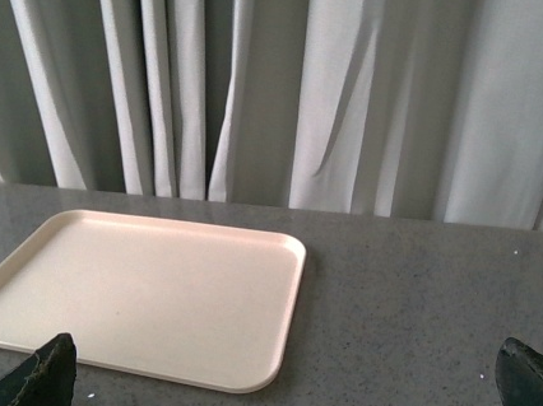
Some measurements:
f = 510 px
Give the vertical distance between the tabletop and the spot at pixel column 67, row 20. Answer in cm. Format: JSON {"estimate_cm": 21.5}
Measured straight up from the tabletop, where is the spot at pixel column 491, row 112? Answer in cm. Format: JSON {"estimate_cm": 14.3}
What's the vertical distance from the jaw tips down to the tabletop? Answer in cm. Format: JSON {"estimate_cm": 24.0}
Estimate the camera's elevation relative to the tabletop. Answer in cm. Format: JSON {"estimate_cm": 31.2}
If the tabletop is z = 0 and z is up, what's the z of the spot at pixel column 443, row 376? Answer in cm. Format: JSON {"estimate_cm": 0.0}
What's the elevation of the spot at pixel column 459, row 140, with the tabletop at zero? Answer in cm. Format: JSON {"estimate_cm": 10.4}
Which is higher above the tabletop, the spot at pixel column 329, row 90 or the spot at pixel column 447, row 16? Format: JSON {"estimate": "spot at pixel column 447, row 16"}
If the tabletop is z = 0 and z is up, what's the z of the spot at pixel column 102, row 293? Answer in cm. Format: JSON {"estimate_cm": 0.0}
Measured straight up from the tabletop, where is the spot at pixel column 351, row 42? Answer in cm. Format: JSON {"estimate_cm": 21.2}
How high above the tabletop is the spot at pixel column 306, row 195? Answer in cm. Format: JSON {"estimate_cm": 2.4}
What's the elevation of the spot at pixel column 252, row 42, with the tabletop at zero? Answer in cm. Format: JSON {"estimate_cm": 20.1}
